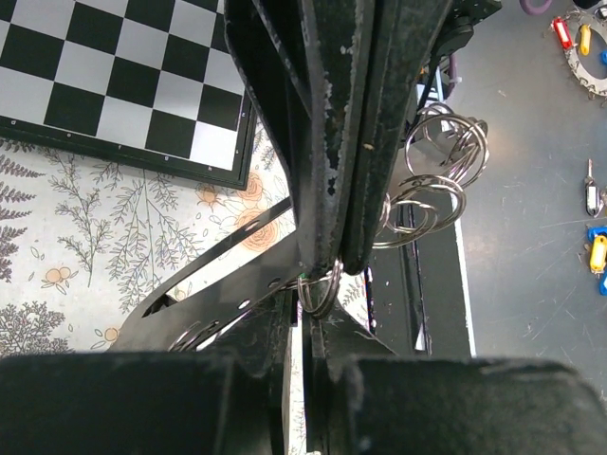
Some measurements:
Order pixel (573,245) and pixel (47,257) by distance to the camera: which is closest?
Pixel (47,257)
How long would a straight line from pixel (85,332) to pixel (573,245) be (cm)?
58.4 cm
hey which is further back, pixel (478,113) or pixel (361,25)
Pixel (478,113)
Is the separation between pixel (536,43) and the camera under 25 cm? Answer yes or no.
No
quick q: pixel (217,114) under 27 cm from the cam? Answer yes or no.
No
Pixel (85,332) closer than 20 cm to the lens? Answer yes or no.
No
